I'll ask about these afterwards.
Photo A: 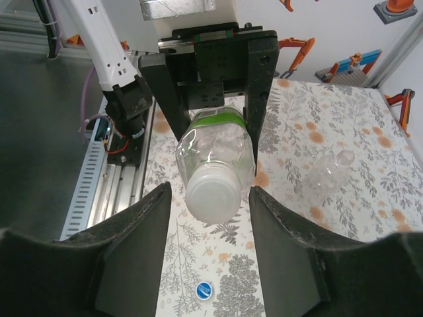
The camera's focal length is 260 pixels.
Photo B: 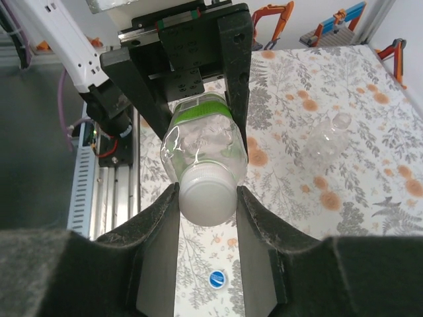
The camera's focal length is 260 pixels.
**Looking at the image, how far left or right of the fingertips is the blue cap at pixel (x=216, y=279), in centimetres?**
right: 0.8 cm

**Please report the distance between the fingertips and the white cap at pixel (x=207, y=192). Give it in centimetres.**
~1.6 cm

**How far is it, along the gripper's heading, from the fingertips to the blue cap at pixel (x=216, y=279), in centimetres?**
~4.1 cm

